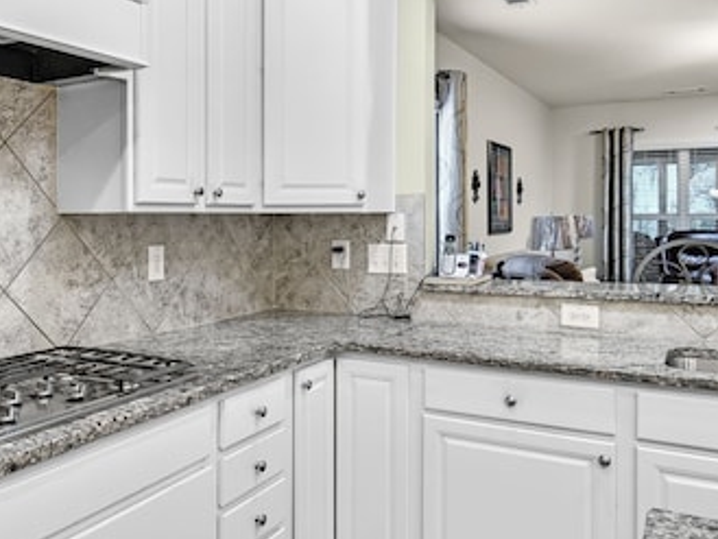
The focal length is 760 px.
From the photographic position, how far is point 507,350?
2.36 meters

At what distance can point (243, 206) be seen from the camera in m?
2.53

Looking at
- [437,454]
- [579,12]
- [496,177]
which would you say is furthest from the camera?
[496,177]

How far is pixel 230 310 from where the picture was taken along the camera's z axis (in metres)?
3.00

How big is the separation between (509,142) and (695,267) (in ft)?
6.31

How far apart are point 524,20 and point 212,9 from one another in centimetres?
319

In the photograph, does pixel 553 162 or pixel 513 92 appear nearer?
pixel 513 92

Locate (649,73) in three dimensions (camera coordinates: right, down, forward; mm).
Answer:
(2563, -1764, 7031)

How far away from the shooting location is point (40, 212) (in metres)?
2.10

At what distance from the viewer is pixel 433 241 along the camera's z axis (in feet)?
10.2

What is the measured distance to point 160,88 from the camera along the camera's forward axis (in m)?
2.13

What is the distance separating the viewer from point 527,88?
7682 mm

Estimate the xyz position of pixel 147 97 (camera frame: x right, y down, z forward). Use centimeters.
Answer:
(-60, -49, 208)

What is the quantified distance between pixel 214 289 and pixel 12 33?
1.54 meters

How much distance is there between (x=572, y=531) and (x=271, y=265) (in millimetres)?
1620

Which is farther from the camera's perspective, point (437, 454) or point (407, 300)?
point (407, 300)

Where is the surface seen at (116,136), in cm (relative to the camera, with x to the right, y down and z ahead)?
(-68, -37, 205)

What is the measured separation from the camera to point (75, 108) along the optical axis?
2105mm

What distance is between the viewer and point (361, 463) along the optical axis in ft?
8.16

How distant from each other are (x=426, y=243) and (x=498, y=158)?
13.5 ft

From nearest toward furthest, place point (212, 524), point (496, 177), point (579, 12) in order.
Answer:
point (212, 524) < point (579, 12) < point (496, 177)

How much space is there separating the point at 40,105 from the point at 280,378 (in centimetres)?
106

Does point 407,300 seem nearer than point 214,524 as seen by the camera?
No
